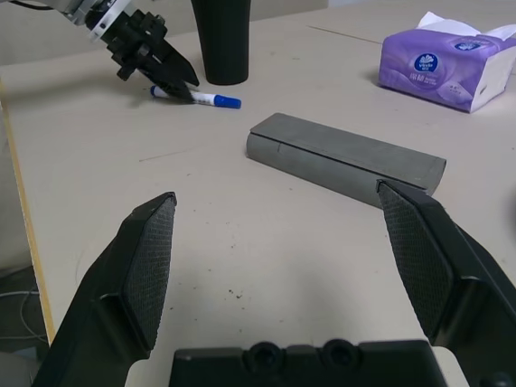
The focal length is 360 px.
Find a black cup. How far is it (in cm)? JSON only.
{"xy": [221, 6], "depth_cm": 44.1}
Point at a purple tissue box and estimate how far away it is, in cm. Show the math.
Position in the image: (456, 71)
Edge pixels: (446, 104), (452, 34)
Apparent size = √((452 − 446)² + (104 − 34)²) = 70 px
Actual size ≈ 7.8 cm
Distance = focal length × actual size ÷ apparent size = 360 × 7.8 ÷ 70 = 40.1 cm
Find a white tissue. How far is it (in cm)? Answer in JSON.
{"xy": [434, 23], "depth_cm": 44.5}
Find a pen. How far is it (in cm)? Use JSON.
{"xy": [213, 99], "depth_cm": 43.5}
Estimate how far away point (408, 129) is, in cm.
36.8
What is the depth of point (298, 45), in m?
0.644
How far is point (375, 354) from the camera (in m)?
0.059
